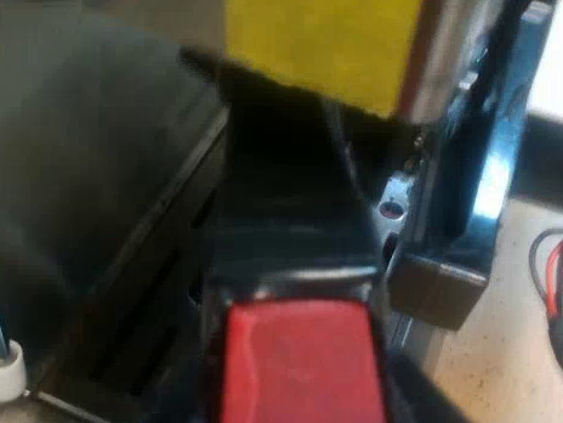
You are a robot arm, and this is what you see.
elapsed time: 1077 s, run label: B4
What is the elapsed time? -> 1077 s
How far does the point seen at <98, 388> lie from the point of view of this shot, in mm? -> Approximately 251 millimetres
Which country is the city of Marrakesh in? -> Morocco
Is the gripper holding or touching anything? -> It's not clear from this view.
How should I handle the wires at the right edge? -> Move them gently, without pulling or snagging them.
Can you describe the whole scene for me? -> This is a blurry close-up of dark, glossy parts, with a red block at the bottom and a yellow piece at the top. A dark panel with slots fills the left side. On the right there is a pale wooden surface with red and black wires at the edge.
